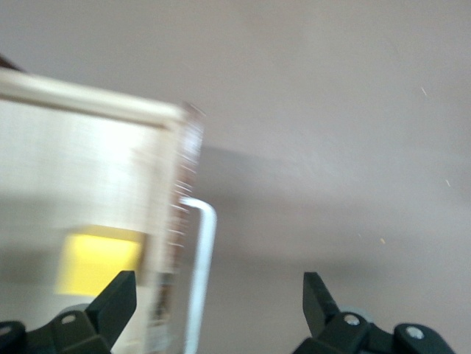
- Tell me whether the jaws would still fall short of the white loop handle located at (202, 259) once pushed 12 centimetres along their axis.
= yes
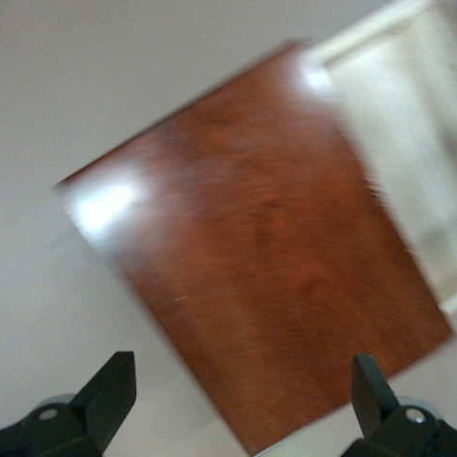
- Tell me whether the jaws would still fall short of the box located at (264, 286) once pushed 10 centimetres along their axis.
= yes
